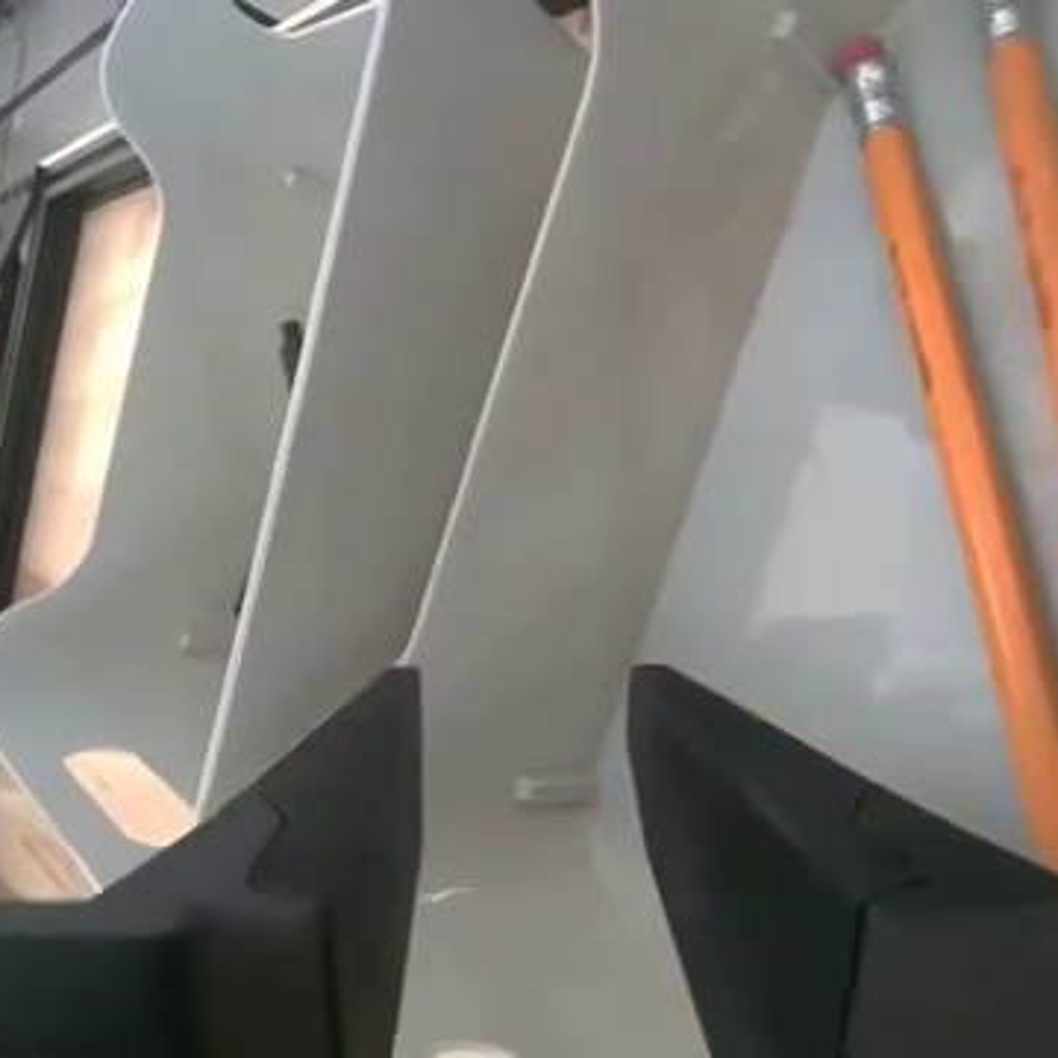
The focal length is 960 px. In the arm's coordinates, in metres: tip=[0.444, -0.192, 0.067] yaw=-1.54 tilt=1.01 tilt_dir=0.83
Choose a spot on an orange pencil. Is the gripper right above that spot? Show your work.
Orange pencil: at (1003, 583)
Where the gripper would land: (847, 728)
Offset right in the picture ≈ 0.030 m
Offset up in the picture ≈ 0.018 m
Picture right, in the arm's axes = (cos(yaw), sin(yaw)) = (cos(-1.54), sin(-1.54)) = (0.031, -1.000)
Picture up, in the arm's axes = (-sin(yaw), cos(yaw)) = (1.000, 0.031)
Move = offset right × picture right + offset up × picture up = 0.030 × (0.031, -1.000) + 0.018 × (1.000, 0.031) = (0.019, -0.029) m
New position = tip + move = (0.444, -0.192) + (0.019, -0.029) = (0.463, -0.221) m
Length of the move = √(0.019² + (-0.029)²) = 0.035 m
Lined up (within 0.02 m)? 0.035 ≥ 0.02, so no
